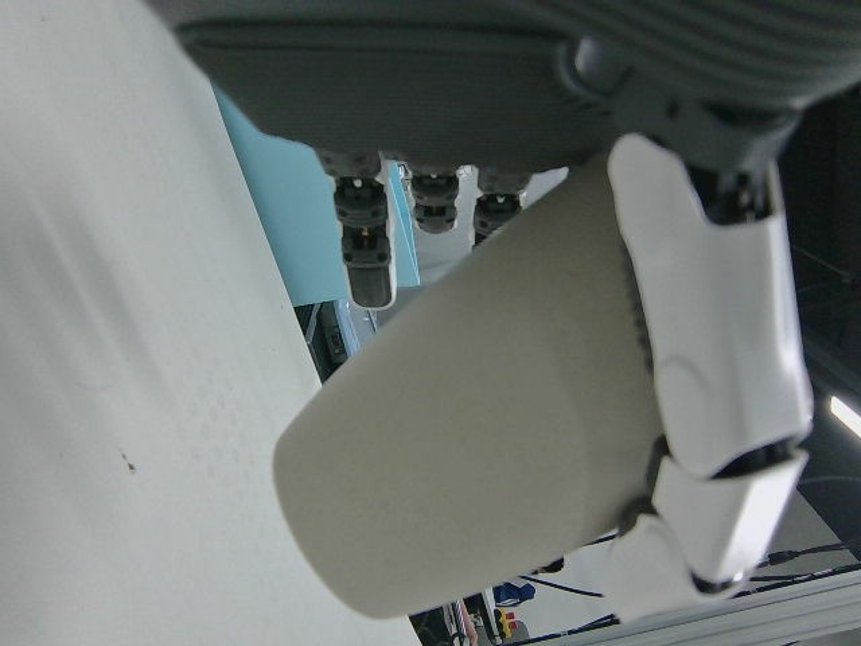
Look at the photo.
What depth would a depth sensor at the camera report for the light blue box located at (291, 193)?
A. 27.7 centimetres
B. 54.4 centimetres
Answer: B
